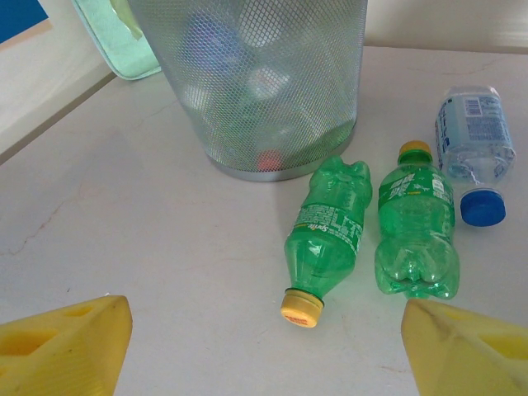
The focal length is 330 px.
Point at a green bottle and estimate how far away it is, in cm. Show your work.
Pixel: (322, 245)
Opposite edges: (291, 233), (357, 250)
Apparent span = sqrt((357 - 291)**2 + (250 - 233)**2) = 68 px
Physical span ~ 5.6 cm
Distance = focal length * physical span / apparent span = 330 * 5.6 / 68 = 27.2 cm
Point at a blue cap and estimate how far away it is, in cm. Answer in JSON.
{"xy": [483, 209], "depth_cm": 27.4}
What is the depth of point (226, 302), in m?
0.299
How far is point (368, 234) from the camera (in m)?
0.318
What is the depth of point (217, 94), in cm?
29.7
